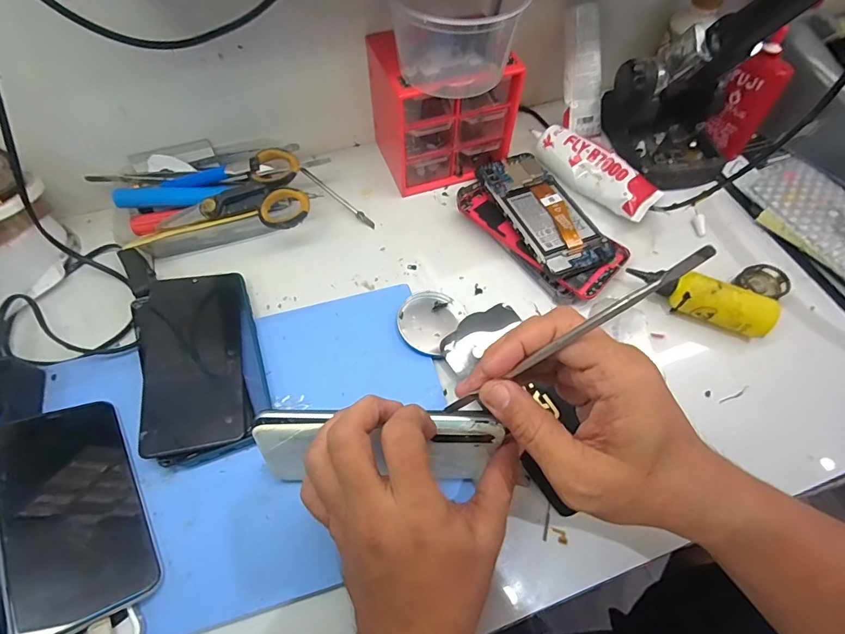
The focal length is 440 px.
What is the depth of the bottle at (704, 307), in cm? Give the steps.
Edge pixels: (627, 269), (776, 324)
Physical size ≈ 14.3 cm
Apparent size = √((776 - 627)² + (324 - 269)²) = 159 px
Distance from the camera = focal length × physical size / apparent size = 440 × 14.3 / 159 = 39.6 cm
